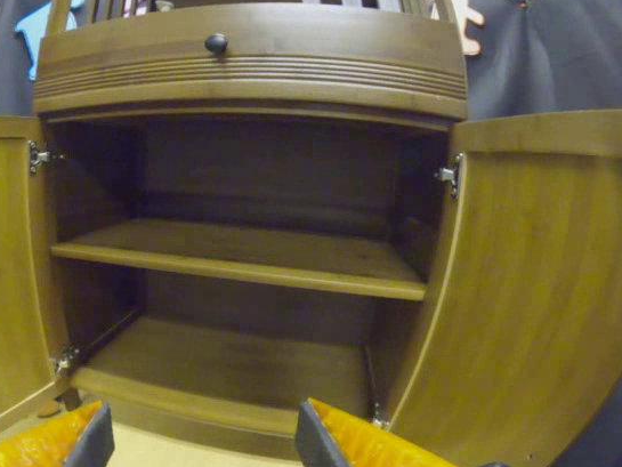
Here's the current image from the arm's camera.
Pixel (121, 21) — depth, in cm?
about 35 centimetres
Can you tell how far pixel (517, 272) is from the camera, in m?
about 0.26 metres
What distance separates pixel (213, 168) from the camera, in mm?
about 739 millimetres
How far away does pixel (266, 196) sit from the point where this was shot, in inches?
about 30 inches
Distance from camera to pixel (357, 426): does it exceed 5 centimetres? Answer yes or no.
yes
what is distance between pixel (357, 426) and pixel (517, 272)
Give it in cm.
about 21 centimetres
